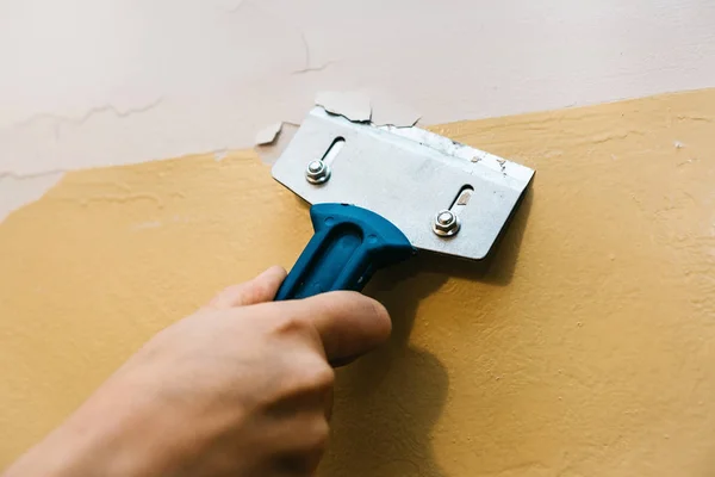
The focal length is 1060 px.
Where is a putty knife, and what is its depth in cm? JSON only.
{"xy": [390, 199], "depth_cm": 41.1}
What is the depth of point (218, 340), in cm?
34.2
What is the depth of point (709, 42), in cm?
42.6
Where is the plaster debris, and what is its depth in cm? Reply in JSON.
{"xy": [346, 104], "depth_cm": 44.8}
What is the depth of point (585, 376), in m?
0.388
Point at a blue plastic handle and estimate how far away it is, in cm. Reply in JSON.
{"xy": [343, 251], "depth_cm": 39.7}
